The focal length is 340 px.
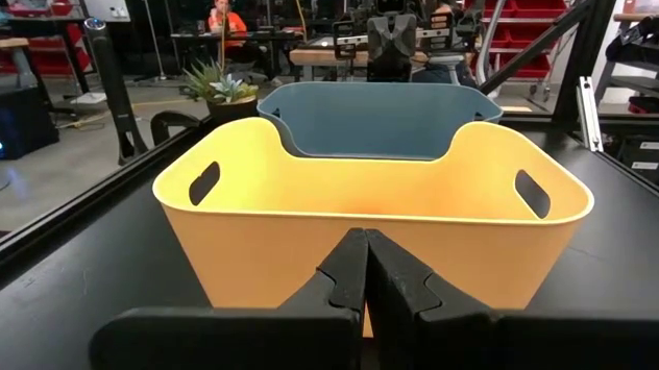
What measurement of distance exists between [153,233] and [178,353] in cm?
42.2

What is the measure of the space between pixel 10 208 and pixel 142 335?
312.5 centimetres

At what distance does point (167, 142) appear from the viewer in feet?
2.13

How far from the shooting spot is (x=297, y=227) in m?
0.19

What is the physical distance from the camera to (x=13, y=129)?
3.09 metres

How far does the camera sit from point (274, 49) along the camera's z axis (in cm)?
471.0

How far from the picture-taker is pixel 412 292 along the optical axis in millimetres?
65

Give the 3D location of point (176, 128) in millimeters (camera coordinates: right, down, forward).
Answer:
(-330, -122, 733)

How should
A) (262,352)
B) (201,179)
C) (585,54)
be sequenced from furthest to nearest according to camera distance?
1. (585,54)
2. (201,179)
3. (262,352)

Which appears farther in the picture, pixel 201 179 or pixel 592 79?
pixel 592 79

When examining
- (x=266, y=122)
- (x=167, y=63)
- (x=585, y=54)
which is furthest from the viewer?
(x=167, y=63)

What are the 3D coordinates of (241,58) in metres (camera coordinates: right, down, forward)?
(-1.282, -1.836, 4.933)

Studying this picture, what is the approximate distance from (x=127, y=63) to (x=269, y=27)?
2272 millimetres

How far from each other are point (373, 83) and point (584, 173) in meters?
0.38

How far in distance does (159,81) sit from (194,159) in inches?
222.03

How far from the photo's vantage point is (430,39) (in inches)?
21.39

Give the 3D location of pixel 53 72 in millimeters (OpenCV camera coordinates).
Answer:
(-3701, -1511, 4542)

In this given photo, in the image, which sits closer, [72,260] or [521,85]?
[72,260]

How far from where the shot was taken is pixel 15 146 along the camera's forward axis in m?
3.15

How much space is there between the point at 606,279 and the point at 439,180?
0.18 metres

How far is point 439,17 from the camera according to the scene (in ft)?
1.76

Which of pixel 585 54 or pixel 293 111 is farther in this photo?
pixel 585 54

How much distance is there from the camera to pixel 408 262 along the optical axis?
7.9 cm
